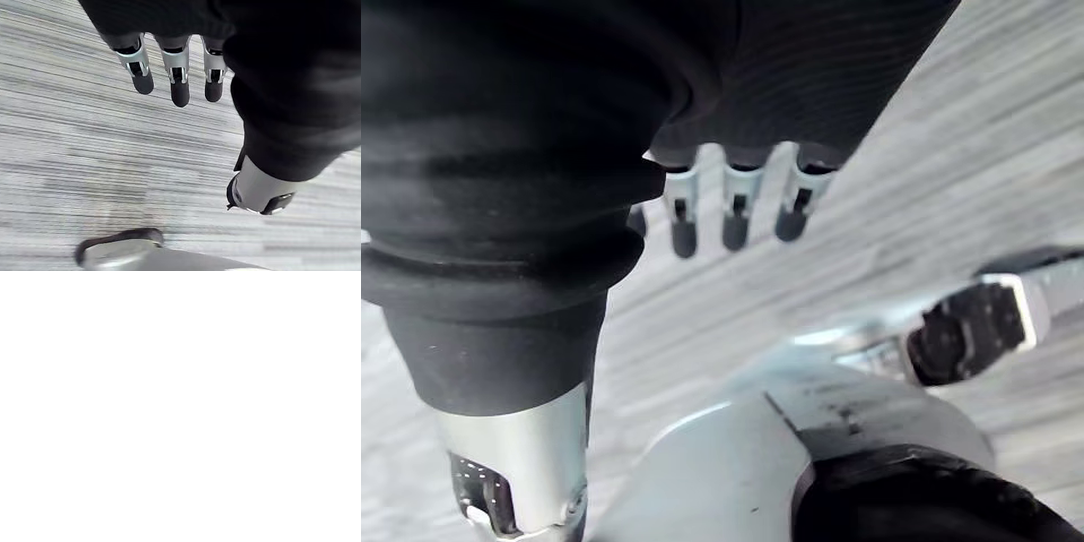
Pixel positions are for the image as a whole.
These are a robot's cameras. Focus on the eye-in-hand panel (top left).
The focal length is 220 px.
The camera sees the grey striped carpet at (46, 133) at a depth of 47.4 centimetres.
Judging by eye, the point at (156, 110) is 54.1 centimetres from the camera.
Of the point at (77, 239) and the point at (252, 168), the shallower in depth is the point at (252, 168).
Between the point at (9, 261) and the point at (243, 243), the one more in the foreground is the point at (9, 261).
Between the point at (78, 76) and the point at (333, 217), the one lying at greater depth is the point at (333, 217).
